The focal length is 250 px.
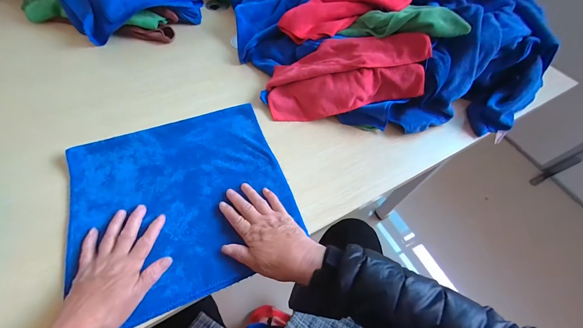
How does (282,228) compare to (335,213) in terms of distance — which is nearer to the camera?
(282,228)

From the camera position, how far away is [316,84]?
1.620 feet

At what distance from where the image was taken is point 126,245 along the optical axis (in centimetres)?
34.0

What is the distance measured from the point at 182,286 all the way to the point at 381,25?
579mm

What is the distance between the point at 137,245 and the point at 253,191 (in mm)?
175

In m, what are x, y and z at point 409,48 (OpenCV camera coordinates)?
(0.230, -0.226, 0.485)

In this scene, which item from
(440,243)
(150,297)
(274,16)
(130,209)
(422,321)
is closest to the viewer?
(422,321)

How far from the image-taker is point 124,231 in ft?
1.15

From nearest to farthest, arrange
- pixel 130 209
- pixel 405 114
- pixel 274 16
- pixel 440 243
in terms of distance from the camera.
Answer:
1. pixel 130 209
2. pixel 405 114
3. pixel 274 16
4. pixel 440 243

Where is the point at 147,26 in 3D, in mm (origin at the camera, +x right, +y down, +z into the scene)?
(-359, -343, 622)

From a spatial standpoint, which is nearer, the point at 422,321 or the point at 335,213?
the point at 422,321

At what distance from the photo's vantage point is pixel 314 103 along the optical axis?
19.74 inches

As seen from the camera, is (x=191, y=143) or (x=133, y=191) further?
(x=191, y=143)

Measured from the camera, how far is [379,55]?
490 millimetres

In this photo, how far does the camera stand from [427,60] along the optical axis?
48.6 cm

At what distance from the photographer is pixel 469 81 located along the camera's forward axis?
49.6 centimetres

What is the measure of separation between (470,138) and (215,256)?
54.8cm

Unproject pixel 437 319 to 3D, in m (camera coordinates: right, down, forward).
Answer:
(0.148, 0.158, 0.252)

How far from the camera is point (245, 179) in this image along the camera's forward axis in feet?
1.39

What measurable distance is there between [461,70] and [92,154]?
27.40 inches

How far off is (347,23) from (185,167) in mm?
460

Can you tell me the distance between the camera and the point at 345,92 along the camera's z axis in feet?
1.58

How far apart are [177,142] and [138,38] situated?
371 mm
